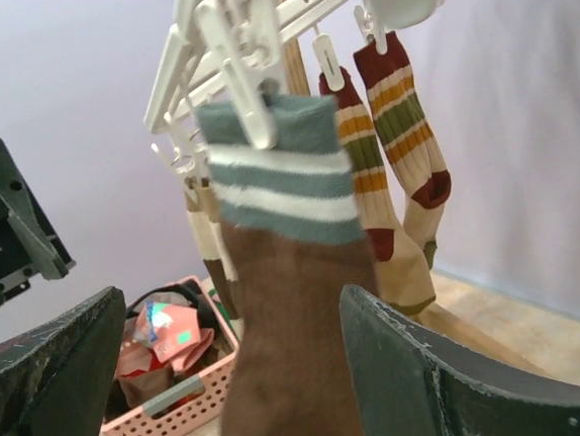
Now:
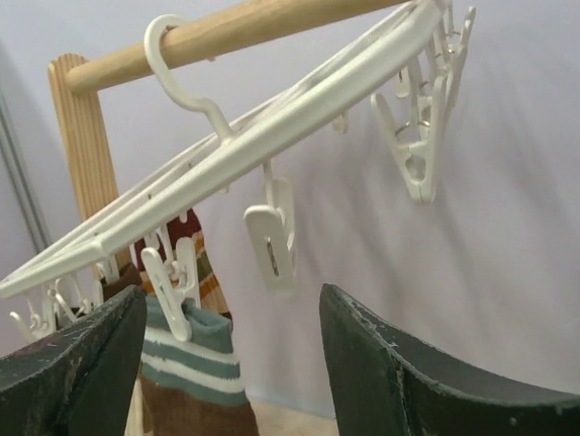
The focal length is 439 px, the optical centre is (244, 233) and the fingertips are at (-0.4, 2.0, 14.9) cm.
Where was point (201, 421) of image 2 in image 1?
[297, 271]
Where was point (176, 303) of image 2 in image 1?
[251, 89]
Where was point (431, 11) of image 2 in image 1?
out of view
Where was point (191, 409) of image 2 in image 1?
[283, 256]
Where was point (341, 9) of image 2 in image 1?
out of view
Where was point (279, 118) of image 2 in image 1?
out of view
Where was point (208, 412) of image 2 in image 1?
[306, 257]
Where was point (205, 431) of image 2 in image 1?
[304, 285]
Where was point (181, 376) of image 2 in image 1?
[268, 210]
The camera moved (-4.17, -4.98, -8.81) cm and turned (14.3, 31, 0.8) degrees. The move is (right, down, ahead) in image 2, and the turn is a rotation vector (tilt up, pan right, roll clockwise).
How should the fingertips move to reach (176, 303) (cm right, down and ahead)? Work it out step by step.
Same point in image 1: (251, 89)
Lens distortion: small
Without the rotation = (251, 89) rotated by (-14.3, -31, -0.8) degrees = (-6, 195)
Parallax in x = -6 - 176 = -182 px
Pixels from centre = -6 - 244 = -250 px
Depth = (focal length * move right - pixels from centre * move ahead) / parallax = (439 * (-4.17) - (-250) * (-8.81)) / (-182) = (-1830.63 - 2202.5) / (-182) = -4033.13 / (-182) = 22.2 cm
Right of the camera = (x - centre x) * depth / focal length = (176 - 244) * 22.2 / 439 = -3.4 cm
Down from the camera = (y - centre y) * depth / focal length = (303 - 233) * 22.2 / 439 = 3.5 cm
From the fingertips = (right, down, depth) - fingertips = (-3.4, 3.5, 22.2) - (-0.4, 2.0, 14.9) = (-3.0, 1.5, 7.3) cm
Between the fingers? no
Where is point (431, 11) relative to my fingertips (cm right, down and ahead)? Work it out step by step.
Same point in image 1: out of view, so can't triangulate
Estimated depth ≈ 20.4 cm
Right of the camera ≈ 8.8 cm
Down from the camera ≈ -10.5 cm
From the fingertips = (right, down, depth) - fingertips = (8.8, -10.5, 20.4) - (-0.4, 2.0, 14.9) = (9.2, -12.5, 5.5) cm
Between the fingers? no
